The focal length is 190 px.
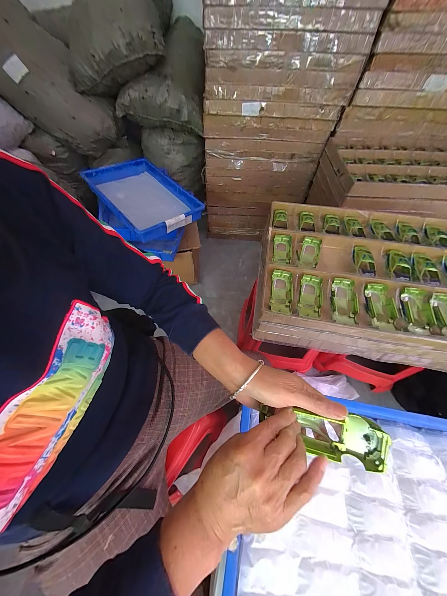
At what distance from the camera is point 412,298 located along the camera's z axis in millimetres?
493

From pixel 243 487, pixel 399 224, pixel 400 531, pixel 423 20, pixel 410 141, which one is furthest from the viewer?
pixel 410 141

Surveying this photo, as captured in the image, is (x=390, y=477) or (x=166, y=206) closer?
(x=390, y=477)

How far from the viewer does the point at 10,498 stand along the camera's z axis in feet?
0.524

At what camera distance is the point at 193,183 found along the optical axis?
1401 millimetres

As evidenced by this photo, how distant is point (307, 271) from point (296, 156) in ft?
2.995

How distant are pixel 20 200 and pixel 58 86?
1.603 metres

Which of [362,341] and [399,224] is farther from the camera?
[399,224]

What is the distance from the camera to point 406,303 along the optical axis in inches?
18.65

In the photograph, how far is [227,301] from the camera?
119.8cm

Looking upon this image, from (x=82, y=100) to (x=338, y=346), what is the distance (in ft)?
5.899

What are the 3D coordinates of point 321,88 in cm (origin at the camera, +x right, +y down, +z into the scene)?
(43.3, -92.1, 85.4)

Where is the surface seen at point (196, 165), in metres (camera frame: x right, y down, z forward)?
(-0.184, -0.904, 1.319)

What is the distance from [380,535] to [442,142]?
1.611 meters

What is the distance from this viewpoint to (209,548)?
0.178 metres

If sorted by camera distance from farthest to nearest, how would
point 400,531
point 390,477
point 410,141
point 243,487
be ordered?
point 410,141 → point 390,477 → point 400,531 → point 243,487

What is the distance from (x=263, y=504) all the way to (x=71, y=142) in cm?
185.1

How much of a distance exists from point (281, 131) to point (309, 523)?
1.385m

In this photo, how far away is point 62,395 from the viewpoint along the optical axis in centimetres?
19.2

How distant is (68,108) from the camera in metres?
1.120

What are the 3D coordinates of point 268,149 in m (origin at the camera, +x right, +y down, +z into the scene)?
(0.241, -0.801, 1.044)

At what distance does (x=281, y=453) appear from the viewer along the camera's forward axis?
195mm

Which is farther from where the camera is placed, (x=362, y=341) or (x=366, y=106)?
(x=366, y=106)
